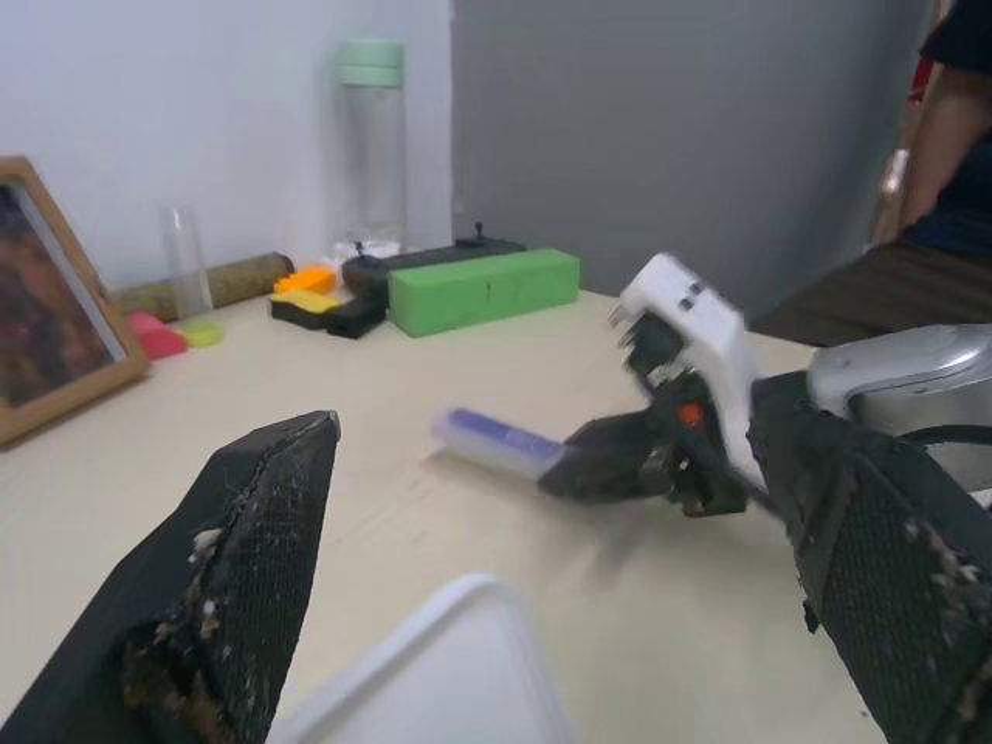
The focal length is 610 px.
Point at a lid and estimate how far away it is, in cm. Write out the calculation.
Pixel: (369, 62)
Opposite edges: (338, 63), (403, 63)
Size in pixels = 403 - 338 = 65 px
True size: about 7.2 cm
Depth = focal length * true size / size in pixels = 610 * 7.2 / 65 = 67.6 cm
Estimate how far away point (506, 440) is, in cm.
34.7
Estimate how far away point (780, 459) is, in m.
0.093
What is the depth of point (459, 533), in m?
0.318
